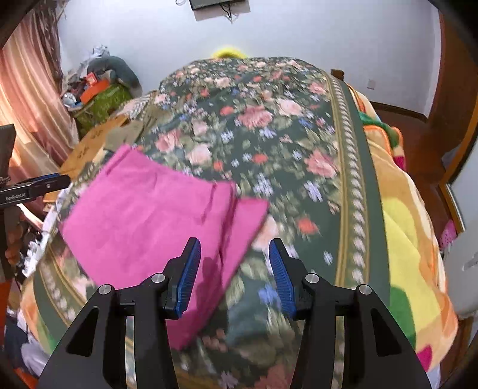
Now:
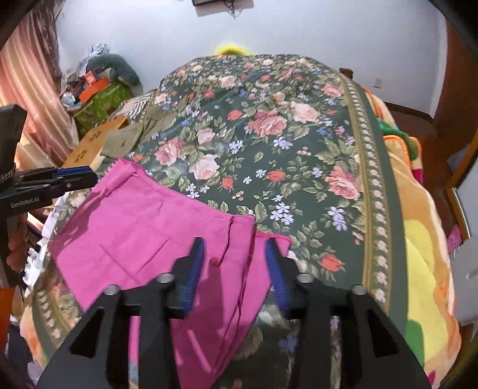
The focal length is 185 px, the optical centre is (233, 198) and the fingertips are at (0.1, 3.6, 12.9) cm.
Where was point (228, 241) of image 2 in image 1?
[211, 200]
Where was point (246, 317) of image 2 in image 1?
[229, 268]
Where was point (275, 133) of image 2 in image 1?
[262, 125]
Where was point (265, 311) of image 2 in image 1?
[246, 265]
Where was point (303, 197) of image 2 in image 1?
[283, 176]
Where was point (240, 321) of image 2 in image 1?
[223, 274]
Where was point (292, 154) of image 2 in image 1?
[275, 142]
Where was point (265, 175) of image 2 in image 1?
[250, 158]
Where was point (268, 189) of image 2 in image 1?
[252, 169]
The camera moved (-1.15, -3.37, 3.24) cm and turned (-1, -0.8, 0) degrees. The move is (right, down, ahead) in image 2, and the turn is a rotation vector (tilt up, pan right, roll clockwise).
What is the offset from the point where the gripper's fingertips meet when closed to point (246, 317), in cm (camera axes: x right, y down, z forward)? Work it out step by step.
Same point in image 1: (229, 268)
Lens distortion: too large to triangulate
Depth by eye: about 12.2 cm
Right of the camera: about 1.0 cm
Down from the camera: about 9.2 cm
Offset = (right, down, depth) - fingertips = (1.0, 9.2, 12.2) - (0.1, 3.6, 12.9) = (0.9, 5.6, -0.7) cm
Between the fingers? no
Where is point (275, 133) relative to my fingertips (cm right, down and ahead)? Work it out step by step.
Same point in image 1: (262, 125)
Lens distortion: too large to triangulate
Depth by eye: about 27.5 cm
Right of the camera: about 6.7 cm
Down from the camera: about -10.3 cm
Offset = (right, down, depth) - fingertips = (6.7, -10.3, 27.5) - (0.1, 3.6, 12.9) = (6.6, -13.9, 14.6) cm
Between the fingers? no
